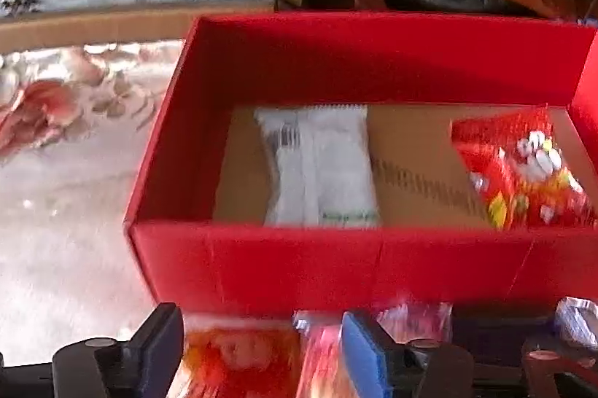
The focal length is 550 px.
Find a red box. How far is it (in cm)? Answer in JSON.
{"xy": [196, 262], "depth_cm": 22.9}
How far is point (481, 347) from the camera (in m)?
0.228
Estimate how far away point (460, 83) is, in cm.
35.7
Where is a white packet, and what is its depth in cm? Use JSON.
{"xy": [318, 147], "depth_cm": 30.6}
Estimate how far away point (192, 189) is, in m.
0.303
